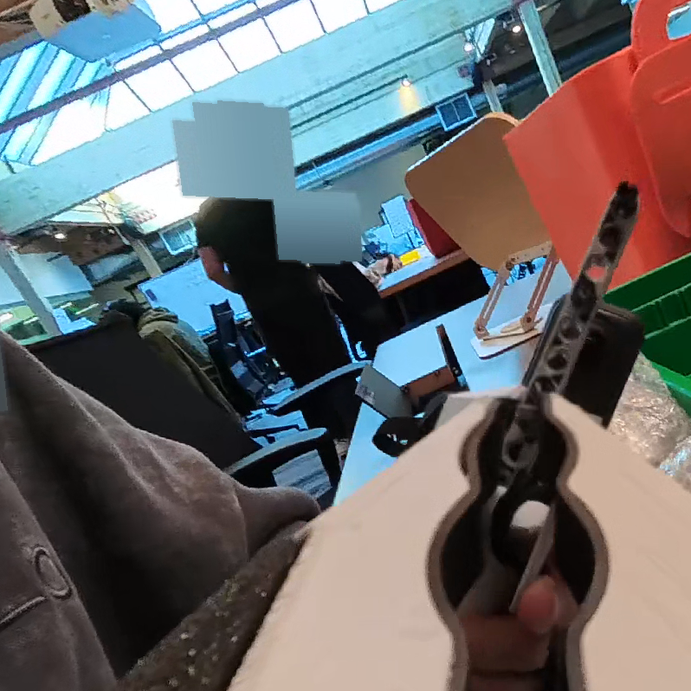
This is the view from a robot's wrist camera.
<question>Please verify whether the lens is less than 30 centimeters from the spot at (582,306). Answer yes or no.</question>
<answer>Yes.</answer>
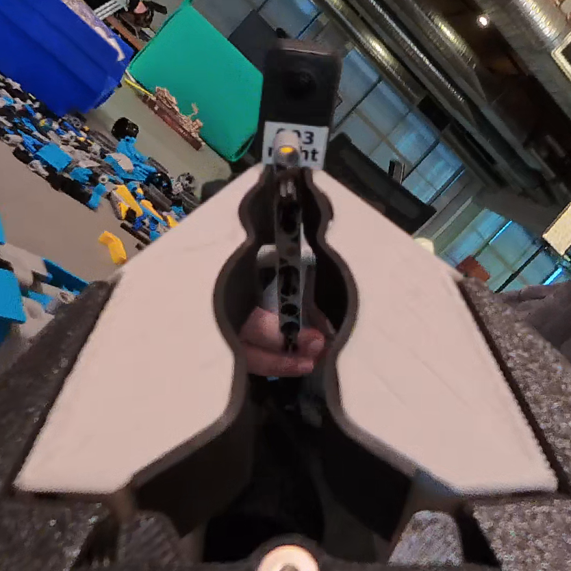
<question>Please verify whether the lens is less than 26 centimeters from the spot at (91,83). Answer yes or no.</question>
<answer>No.</answer>
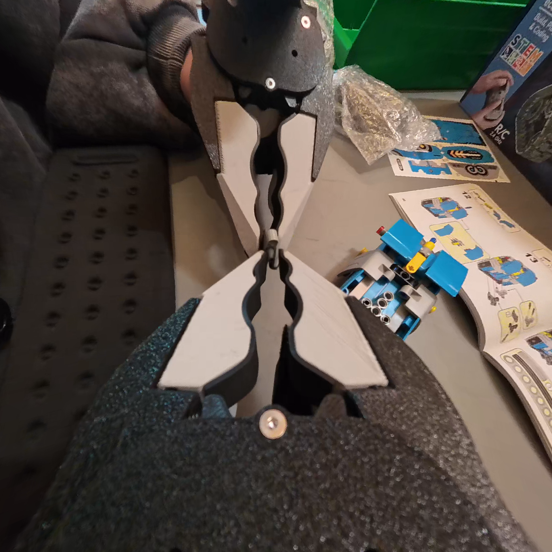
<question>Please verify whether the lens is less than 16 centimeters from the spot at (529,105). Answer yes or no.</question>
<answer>No.</answer>
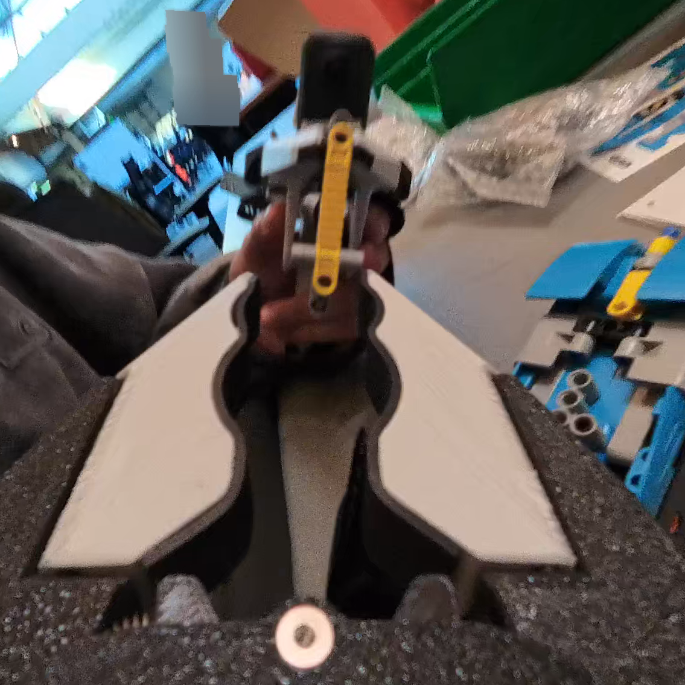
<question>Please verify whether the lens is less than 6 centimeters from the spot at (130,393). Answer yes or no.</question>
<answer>No.</answer>
